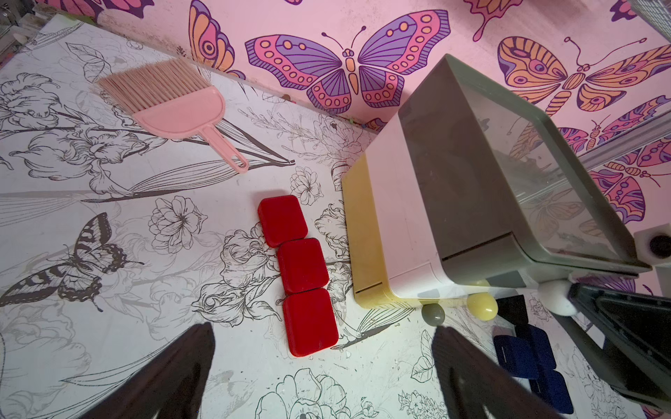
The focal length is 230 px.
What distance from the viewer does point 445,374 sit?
94mm

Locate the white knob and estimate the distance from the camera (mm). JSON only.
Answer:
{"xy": [553, 299], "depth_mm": 205}

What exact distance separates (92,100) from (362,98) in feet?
1.354

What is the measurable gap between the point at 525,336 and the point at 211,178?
1.796ft

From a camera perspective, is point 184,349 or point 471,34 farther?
point 471,34

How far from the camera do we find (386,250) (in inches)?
10.56

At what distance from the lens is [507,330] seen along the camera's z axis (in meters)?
0.407

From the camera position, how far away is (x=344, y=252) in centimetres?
34.0

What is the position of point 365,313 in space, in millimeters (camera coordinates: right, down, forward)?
(53, 134, 311)

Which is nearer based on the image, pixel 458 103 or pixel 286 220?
pixel 458 103

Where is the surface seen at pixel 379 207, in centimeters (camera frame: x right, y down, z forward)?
(6.6, 0.2, 28.9)

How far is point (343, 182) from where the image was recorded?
389 millimetres

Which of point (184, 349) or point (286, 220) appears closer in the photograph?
point (184, 349)

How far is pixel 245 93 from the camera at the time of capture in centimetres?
39.2

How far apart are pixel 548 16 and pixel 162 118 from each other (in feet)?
1.960

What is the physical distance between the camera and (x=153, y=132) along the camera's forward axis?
0.964ft

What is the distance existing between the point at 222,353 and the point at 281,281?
8.8cm

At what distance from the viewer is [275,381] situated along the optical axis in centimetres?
23.8
